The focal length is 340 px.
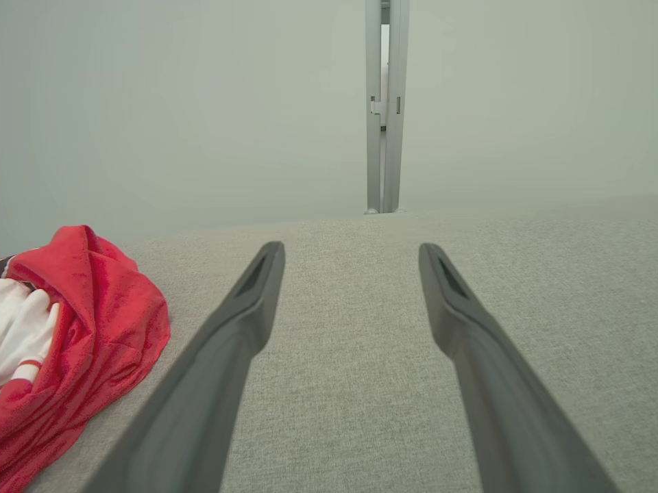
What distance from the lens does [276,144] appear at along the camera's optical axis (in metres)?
0.745

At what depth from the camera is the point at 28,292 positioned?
9.69 inches

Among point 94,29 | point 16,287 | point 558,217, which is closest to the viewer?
point 16,287

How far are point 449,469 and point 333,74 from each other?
0.697 metres

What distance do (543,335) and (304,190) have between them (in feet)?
2.030

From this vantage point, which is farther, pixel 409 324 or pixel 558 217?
pixel 558 217

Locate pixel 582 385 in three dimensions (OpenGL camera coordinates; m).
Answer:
(0.179, -0.098, -0.227)

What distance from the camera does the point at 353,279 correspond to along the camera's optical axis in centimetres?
34.5

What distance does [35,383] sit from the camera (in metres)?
0.194

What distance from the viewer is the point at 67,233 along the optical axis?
26.7 cm

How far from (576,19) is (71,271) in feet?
3.160

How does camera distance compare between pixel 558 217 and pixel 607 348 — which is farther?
pixel 558 217

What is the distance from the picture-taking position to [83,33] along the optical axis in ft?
2.003

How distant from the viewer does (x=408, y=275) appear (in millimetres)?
344

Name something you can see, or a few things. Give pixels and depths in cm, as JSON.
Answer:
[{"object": "garment", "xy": [74, 342], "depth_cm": 22.5}]

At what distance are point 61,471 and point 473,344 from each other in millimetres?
264

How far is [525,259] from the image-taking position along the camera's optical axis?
35.7cm

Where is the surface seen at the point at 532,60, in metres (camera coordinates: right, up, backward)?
(0.444, 0.406, -0.689)
